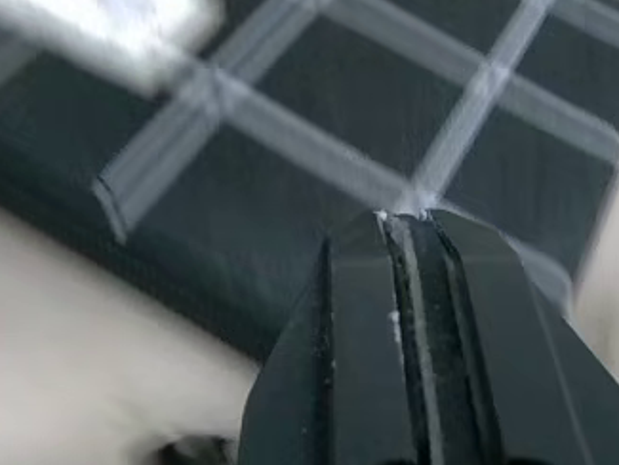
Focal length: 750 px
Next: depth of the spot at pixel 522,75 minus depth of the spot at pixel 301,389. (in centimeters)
8.3 centimetres
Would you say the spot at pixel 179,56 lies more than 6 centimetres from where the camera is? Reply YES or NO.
YES
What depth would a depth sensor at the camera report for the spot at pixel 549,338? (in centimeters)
6.7 centimetres
